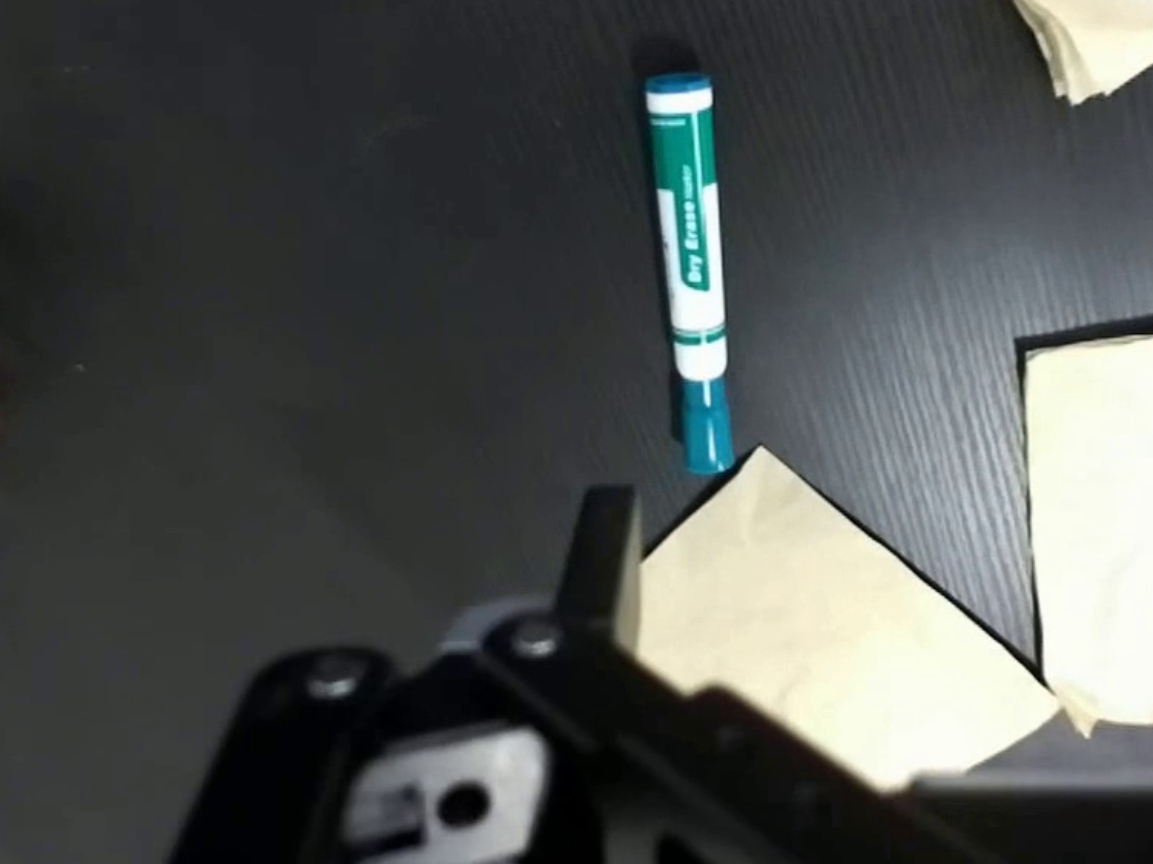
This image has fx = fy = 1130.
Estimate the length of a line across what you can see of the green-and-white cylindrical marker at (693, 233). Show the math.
True size ≈ 13.6 cm
Endpoints: (677, 74), (719, 472)
Size in pixels = sqrt((719 - 677)^2 + (472 - 74)^2) = 400 px
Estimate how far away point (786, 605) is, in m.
0.43
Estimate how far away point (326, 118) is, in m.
0.35
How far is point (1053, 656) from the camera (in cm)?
44.7
